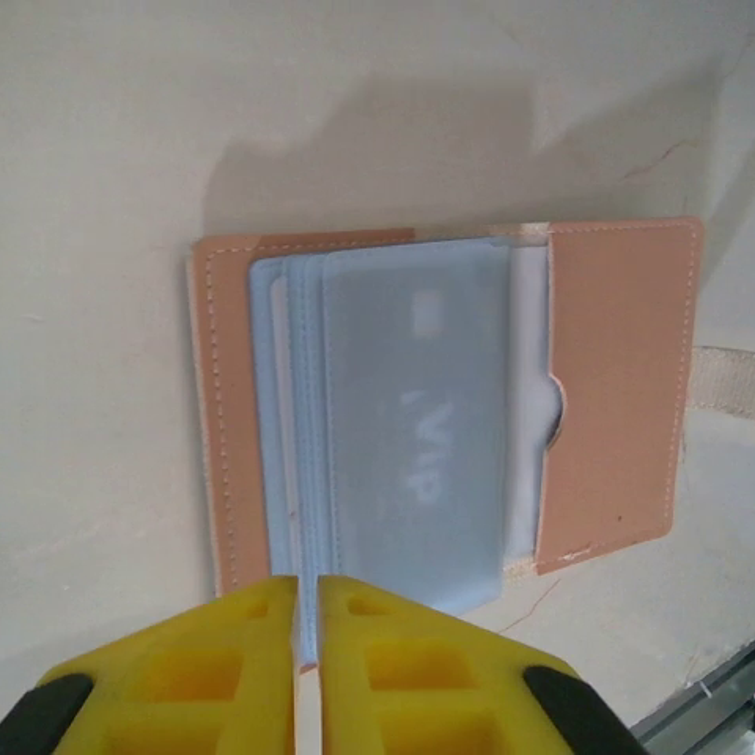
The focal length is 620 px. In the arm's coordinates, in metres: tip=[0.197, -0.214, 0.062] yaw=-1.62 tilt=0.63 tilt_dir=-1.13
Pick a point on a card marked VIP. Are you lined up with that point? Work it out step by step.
Card marked VIP: pixel (416, 442)
Going straight down, the gripper lands at: (190, 510)
Gap right in the image: about 0.051 m
Gap up in the image: about 0.009 m
Image right, in the arm's axes = (cos(yaw), sin(yaw)) = (cos(-1.62), sin(-1.62)) = (-0.049, -0.999)
Image up, in the arm's axes = (-sin(yaw), cos(yaw)) = (0.999, -0.049)
Move = gap right * image right + gap up * image up = 0.051 * (-0.049, -0.999) + 0.009 * (0.999, -0.049) = (0.006, -0.051) m
Target = tip + move = (0.197, -0.214) + (0.006, -0.051) = (0.203, -0.265) m
Length of the move = sqrt(0.006^2 + (-0.051)^2) = 0.051 m
Lined up (within 0.02 m)? 0.051 >= 0.02, so no
